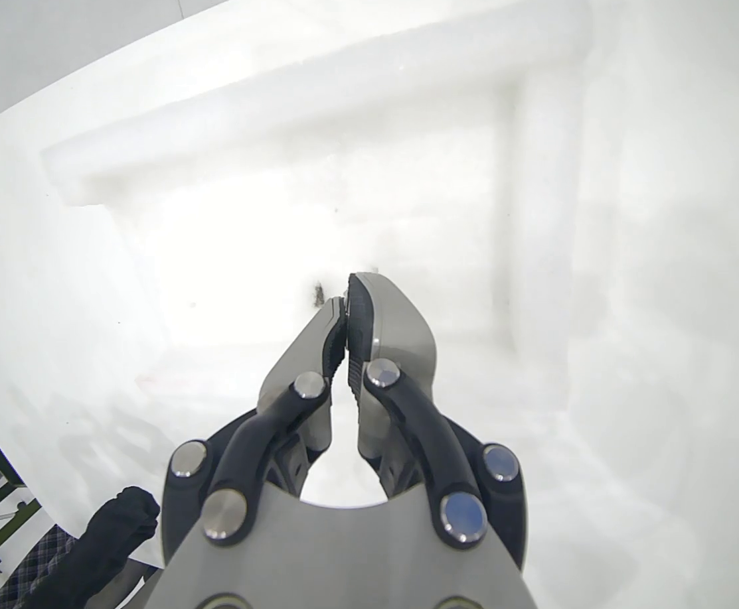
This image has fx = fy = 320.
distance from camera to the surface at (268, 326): 0.218 meters.
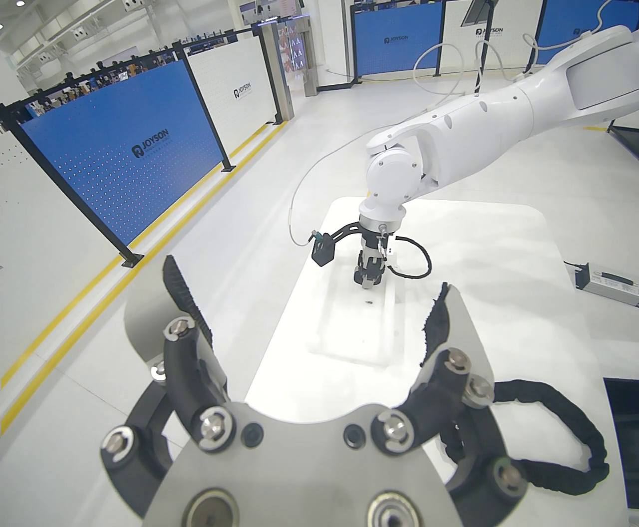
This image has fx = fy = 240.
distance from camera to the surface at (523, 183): 1.686 meters.
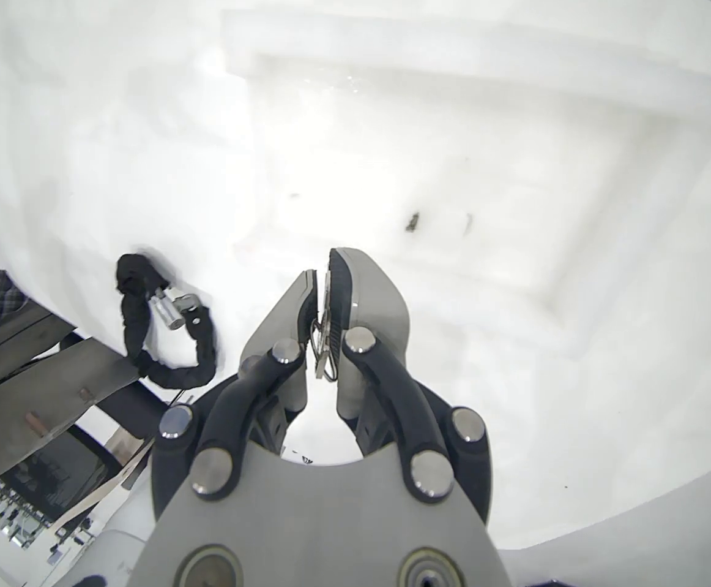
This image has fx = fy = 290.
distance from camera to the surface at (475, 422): 0.074 meters.
